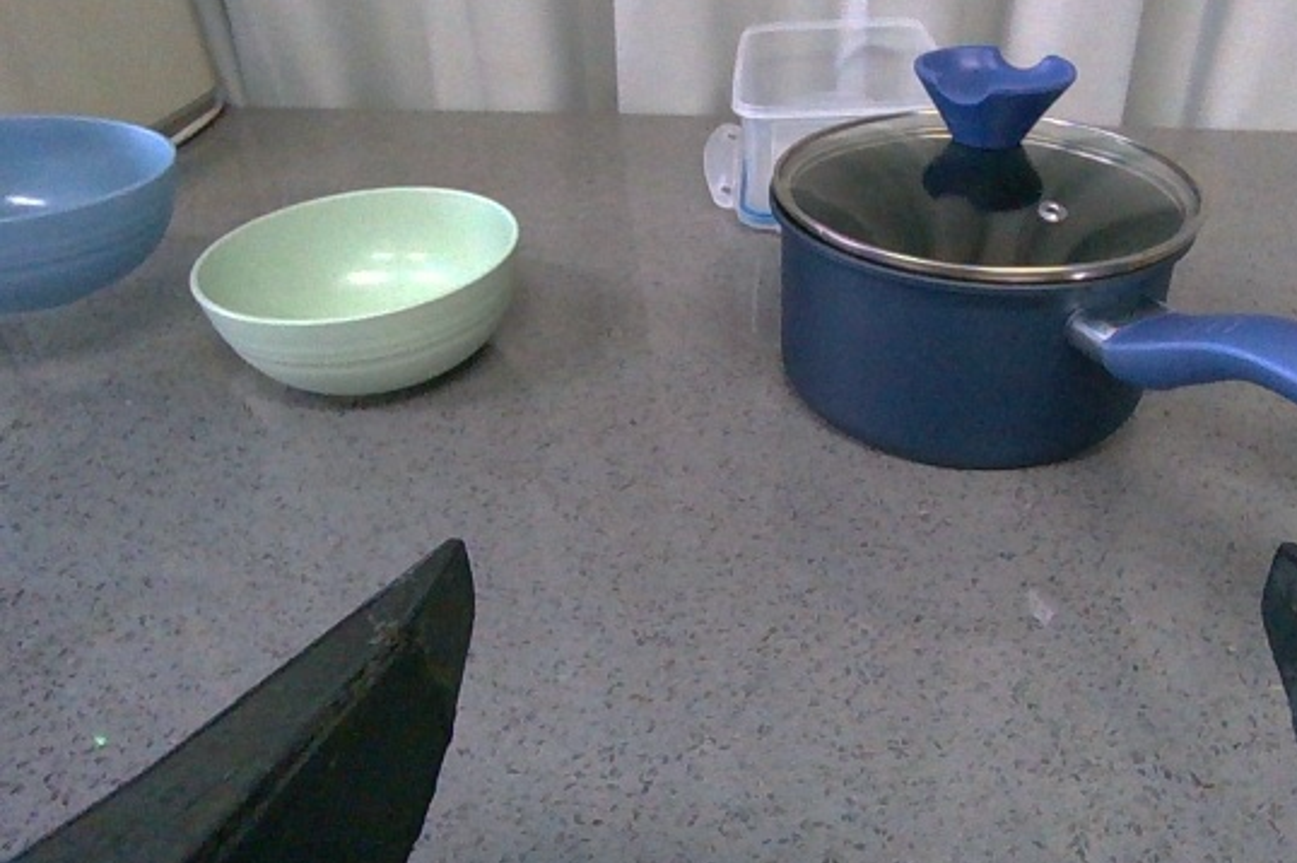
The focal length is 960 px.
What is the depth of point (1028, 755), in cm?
26.5
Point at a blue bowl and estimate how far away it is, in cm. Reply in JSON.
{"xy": [92, 220], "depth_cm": 40.7}
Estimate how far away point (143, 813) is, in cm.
6.3
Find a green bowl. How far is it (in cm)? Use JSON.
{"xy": [355, 292], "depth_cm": 47.3}
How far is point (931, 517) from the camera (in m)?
0.35
